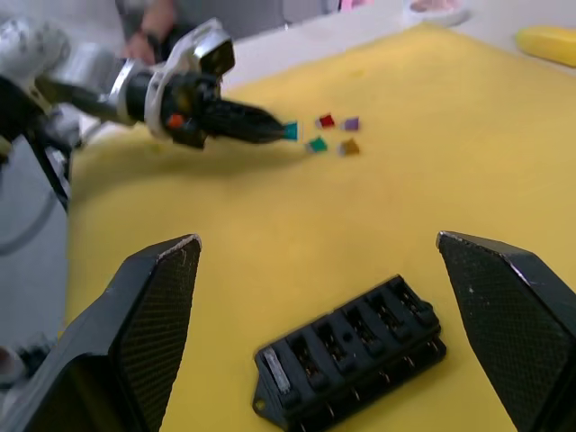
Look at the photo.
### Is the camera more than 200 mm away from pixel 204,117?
yes

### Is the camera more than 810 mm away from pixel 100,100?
no

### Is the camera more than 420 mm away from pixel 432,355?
no

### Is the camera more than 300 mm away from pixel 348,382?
no

